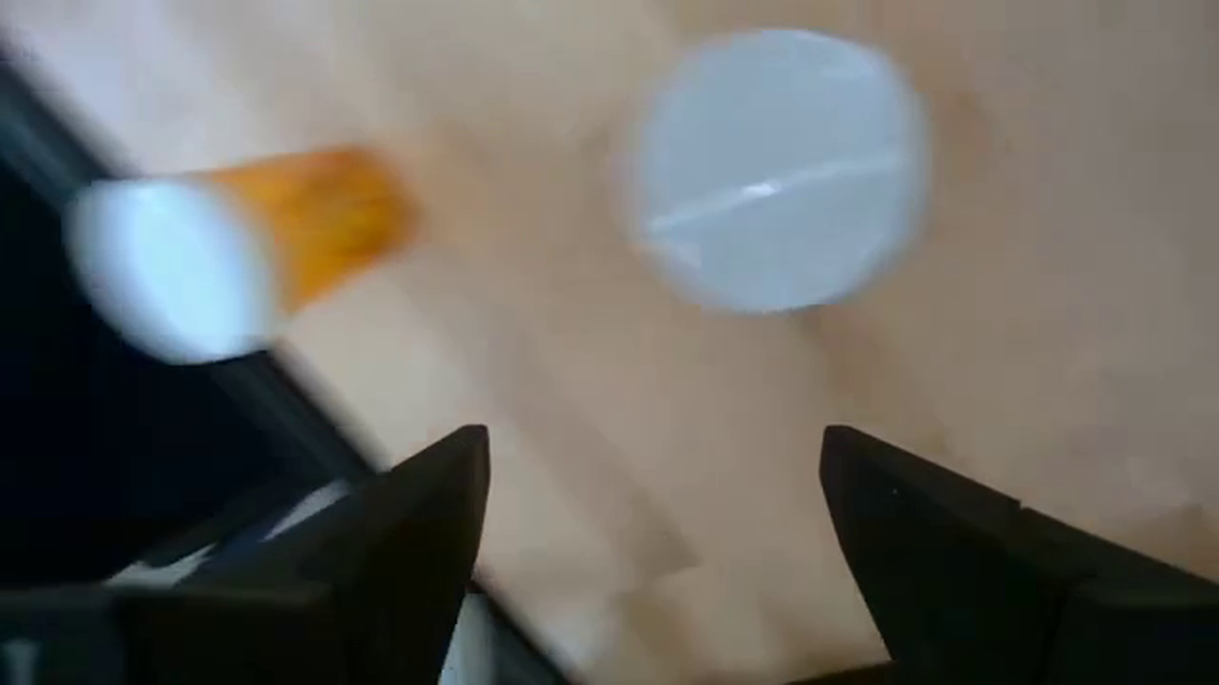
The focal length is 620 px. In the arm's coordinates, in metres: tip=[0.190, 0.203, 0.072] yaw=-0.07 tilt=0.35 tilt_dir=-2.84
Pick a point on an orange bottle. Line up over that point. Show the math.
Orange bottle: pixel (286, 240)
Going straight down, the gripper lands at: (739, 282)
Error right in the picture ≈ -0.098 m
Error up in the picture ≈ 0.021 m
Picture right, in the arm's axes = (cos(yaw), sin(yaw)) = (cos(-0.07), sin(-0.07)) = (0.998, -0.070)
Picture up, in the arm's axes = (-sin(yaw), cos(yaw)) = (0.070, 0.998)
Move = error right × picture right + error up × picture up = -0.098 × (0.998, -0.070) + 0.021 × (0.070, 0.998) = (-0.096, 0.028) m
Target = tip + move = (0.190, 0.203) + (-0.096, 0.028) = (0.094, 0.231) m
Distance to move = √((-0.096)² + 0.028²) = 0.100 m
Already lined up (within 0.02 m)? 0.100 ≥ 0.02, so no
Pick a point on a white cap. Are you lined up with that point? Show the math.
White cap: pixel (779, 170)
Going straight down, the gripper lands at: (739, 282)
Error right in the picture ≈ 0.012 m
Error up in the picture ≈ 0.046 m
Picture right, in the arm's axes = (cos(yaw), sin(yaw)) = (cos(-0.07), sin(-0.07)) = (0.998, -0.070)
Picture up, in the arm's axes = (-sin(yaw), cos(yaw)) = (0.070, 0.998)
Move = error right × picture right + error up × picture up = 0.012 × (0.998, -0.070) + 0.046 × (0.070, 0.998) = (0.015, 0.045) m
Target = tip + move = (0.190, 0.203) + (0.015, 0.045) = (0.205, 0.248) m
Distance to move = √(0.015² + 0.045²) = 0.047 m
Lined up (within 0.02 m)? 0.047 ≥ 0.02, so no
